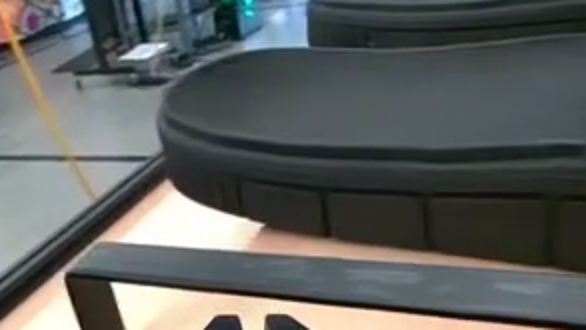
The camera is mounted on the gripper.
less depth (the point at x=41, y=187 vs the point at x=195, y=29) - the point at x=41, y=187
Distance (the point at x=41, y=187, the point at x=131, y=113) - 1.02 m
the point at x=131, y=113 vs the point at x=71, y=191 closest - the point at x=71, y=191
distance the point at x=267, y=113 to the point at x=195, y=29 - 5.26 m
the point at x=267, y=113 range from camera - 0.20 m
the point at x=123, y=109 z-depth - 4.12 m
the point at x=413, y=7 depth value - 0.32 m
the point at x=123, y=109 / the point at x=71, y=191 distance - 1.17 m
